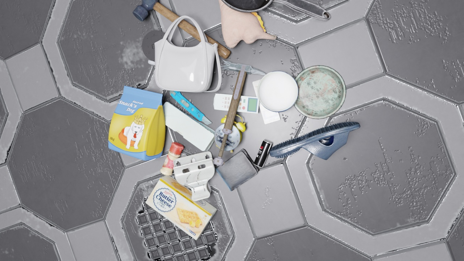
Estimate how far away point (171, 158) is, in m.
1.054
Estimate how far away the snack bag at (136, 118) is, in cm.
104.1
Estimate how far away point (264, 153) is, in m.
0.999
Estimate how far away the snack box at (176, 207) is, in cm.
107.3
